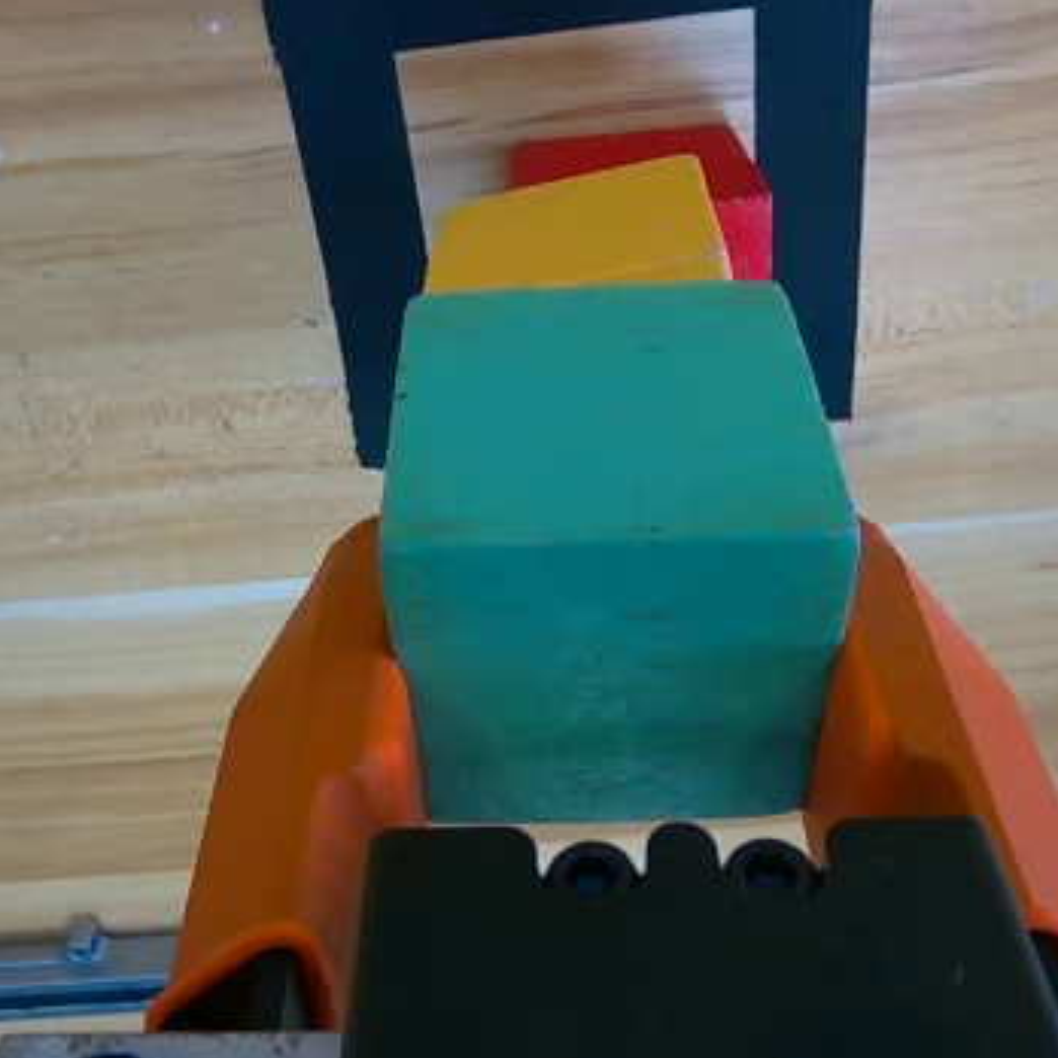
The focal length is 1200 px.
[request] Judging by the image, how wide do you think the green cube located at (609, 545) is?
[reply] Looks like 4.0 cm.
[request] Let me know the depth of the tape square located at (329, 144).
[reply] About 21.6 cm from the camera.
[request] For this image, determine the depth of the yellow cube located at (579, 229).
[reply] 16.5 cm or so.
